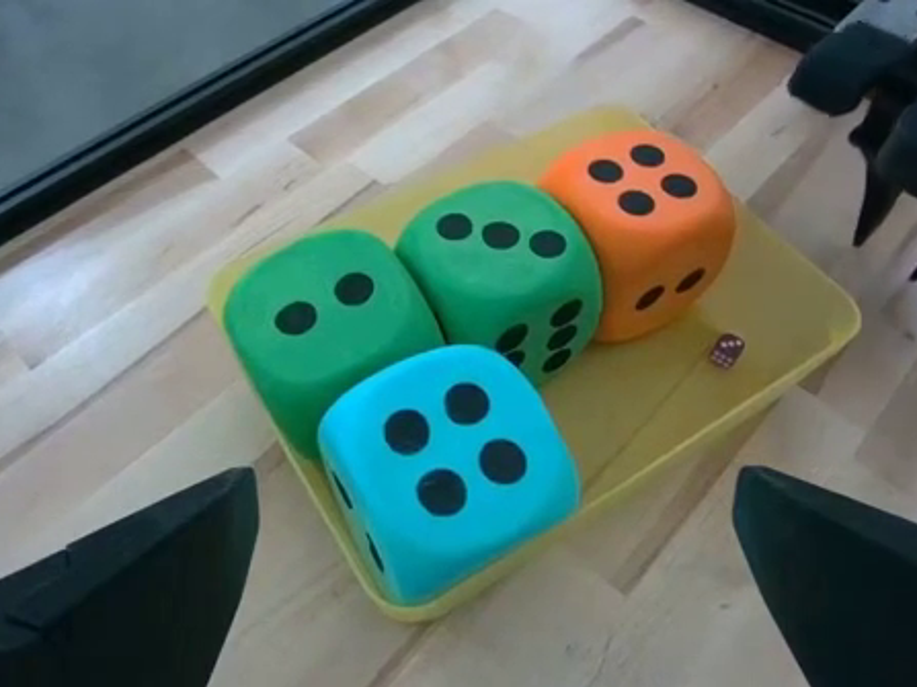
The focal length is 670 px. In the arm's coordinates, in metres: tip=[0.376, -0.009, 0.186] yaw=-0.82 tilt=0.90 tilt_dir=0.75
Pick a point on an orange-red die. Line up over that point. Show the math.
Orange-red die: at (647, 197)
Going straight down, the gripper lands at: (462, 667)
Gap right in the image ≈ 0.087 m
Gap up in the image ≈ 0.194 m
Image right, in the arm's axes = (cos(yaw), sin(yaw)) = (cos(-0.82), sin(-0.82)) = (0.682, -0.731)
Image up, in the arm's axes = (-sin(yaw), cos(yaw)) = (0.731, 0.682)
Move = gap right × image right + gap up × image up = 0.087 × (0.682, -0.731) + 0.194 × (0.731, 0.682) = (0.201, 0.069) m
Goal = tip + move = (0.376, -0.009) + (0.201, 0.069) = (0.577, 0.060) m
Length of the move = √(0.201² + 0.069²) = 0.213 m
Lined up already (within 0.02 m)? 0.213 ≥ 0.02, so no
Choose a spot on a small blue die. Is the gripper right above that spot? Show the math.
Small blue die: at (450, 468)
Going straight down, the gripper lands at: (462, 667)
Gap right in the image ≈ -0.007 m
Gap up in the image ≈ 0.053 m
Image right, in the arm's axes = (cos(yaw), sin(yaw)) = (cos(-0.82), sin(-0.82)) = (0.682, -0.731)
Image up, in the arm's axes = (-sin(yaw), cos(yaw)) = (0.731, 0.682)
Move = gap right × image right + gap up × image up = -0.007 × (0.682, -0.731) + 0.053 × (0.731, 0.682) = (0.034, 0.041) m
Goal = tip + move = (0.376, -0.009) + (0.034, 0.041) = (0.410, 0.032) m
Length of the move = √(0.034² + 0.041²) = 0.053 m
Lined up (within 0.02 m)? 0.053 ≥ 0.02, so no
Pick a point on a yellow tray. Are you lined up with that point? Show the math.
Yellow tray: at (643, 400)
Going straight down, the gripper lands at: (462, 667)
Gap right in the image ≈ 0.097 m
Gap up in the image ≈ 0.130 m
Image right, in the arm's axes = (cos(yaw), sin(yaw)) = (cos(-0.82), sin(-0.82)) = (0.682, -0.731)
Image up, in the arm's axes = (-sin(yaw), cos(yaw)) = (0.731, 0.682)
Move = gap right × image right + gap up × image up = 0.097 × (0.682, -0.731) + 0.130 × (0.731, 0.682) = (0.161, 0.018) m
Goal = tip + move = (0.376, -0.009) + (0.161, 0.018) = (0.537, 0.009) m
Length of the move = √(0.161² + 0.018²) = 0.162 m
Lined up (within 0.02 m)? 0.162 ≥ 0.02, so no
